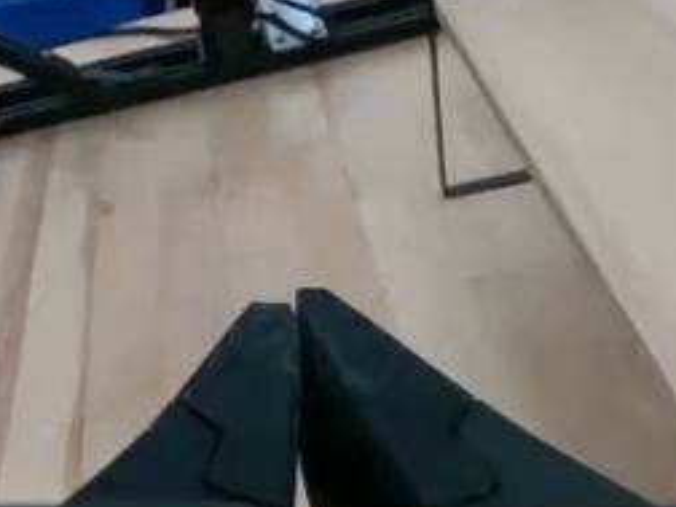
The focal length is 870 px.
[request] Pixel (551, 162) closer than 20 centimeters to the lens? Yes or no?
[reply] No
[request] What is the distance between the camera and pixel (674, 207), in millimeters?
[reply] About 344 millimeters
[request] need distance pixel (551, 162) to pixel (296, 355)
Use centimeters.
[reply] About 31.0 centimeters
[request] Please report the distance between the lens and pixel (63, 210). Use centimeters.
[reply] About 66.4 centimeters
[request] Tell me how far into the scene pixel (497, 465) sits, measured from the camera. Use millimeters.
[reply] About 66 millimeters
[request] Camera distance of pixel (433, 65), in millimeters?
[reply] About 742 millimeters
